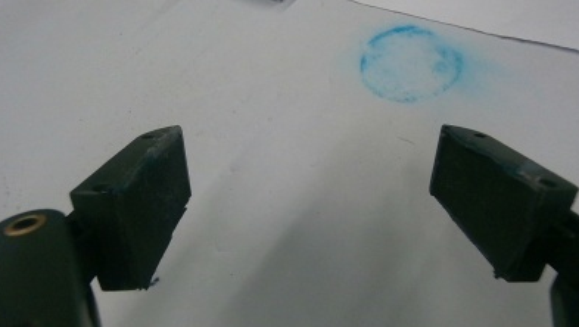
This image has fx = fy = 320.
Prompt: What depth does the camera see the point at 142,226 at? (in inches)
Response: 2.9 in

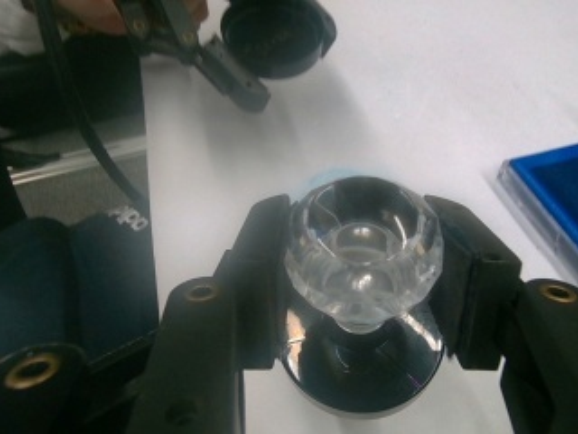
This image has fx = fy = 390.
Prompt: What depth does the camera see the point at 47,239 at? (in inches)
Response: 10.8 in

